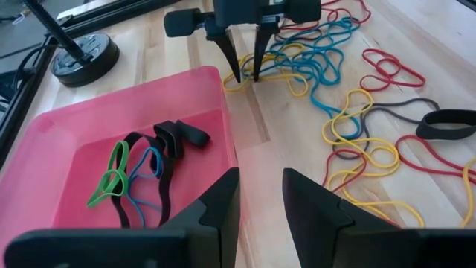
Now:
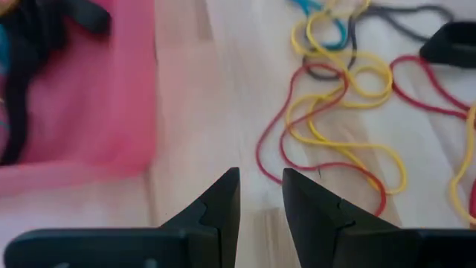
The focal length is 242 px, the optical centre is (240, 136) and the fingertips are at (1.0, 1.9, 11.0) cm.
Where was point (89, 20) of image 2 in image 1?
[196, 139]
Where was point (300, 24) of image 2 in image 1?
[327, 124]
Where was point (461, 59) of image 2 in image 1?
[447, 135]
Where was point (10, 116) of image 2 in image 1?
[163, 204]
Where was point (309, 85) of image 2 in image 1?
[339, 165]
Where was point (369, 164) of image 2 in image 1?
[392, 216]
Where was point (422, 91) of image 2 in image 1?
[424, 160]
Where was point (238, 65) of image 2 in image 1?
[289, 157]
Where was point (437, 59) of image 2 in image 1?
[430, 137]
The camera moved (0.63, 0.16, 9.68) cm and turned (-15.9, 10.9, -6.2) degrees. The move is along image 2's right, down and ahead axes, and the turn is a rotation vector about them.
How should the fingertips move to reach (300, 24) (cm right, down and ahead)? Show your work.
In image 1: (327, 124)
Lens distortion: small
Without the rotation = (327, 124) rotated by (15.9, -10.9, 6.2) degrees = (285, 63)
Disparity in y = 63 - 24 = 39 px
Pixels from centre = 63 - 136 = -73 px
Depth = (focal length · move down - pixels from centre · move ahead) / disparity = (242 · 0.16 - (-73) · 9.68) / 39 = (38.72 - (-706.64)) / 39 = 745.36 / 39 = 19.1 cm
Right of the camera = (x - centre x) · depth / focal length = (300 - 240) · 19.1 / 242 = 4.7 cm
Down from the camera = (y - centre y) · depth / focal length = (24 - 136) · 19.1 / 242 = -8.8 cm
Offset = (right, down, depth) - fingertips = (4.7, -8.8, 19.1) - (1.0, 1.9, 11.0) = (3.7, -10.7, 8.1) cm
Between the fingers? no
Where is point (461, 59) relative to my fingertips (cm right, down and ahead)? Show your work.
In image 1: (447, 135)
Lens distortion: small
Without the rotation = (447, 135) rotated by (15.9, -10.9, 6.2) degrees = (384, 89)
Disparity in x = 384 - 461 = -77 px
Pixels from centre = 384 - 240 = 144 px
Depth = (focal length · move right - pixels from centre · move ahead) / disparity = (242 · 0.63 - 144 · 9.68) / (-77) = (152.46 - 1393.92) / (-77) = -1241.46 / (-77) = 16.1 cm
Right of the camera ≈ 14.9 cm
Down from the camera ≈ -5.2 cm
Offset = (right, down, depth) - fingertips = (14.9, -5.2, 16.1) - (1.0, 1.9, 11.0) = (13.9, -7.1, 5.1) cm
Between the fingers? no
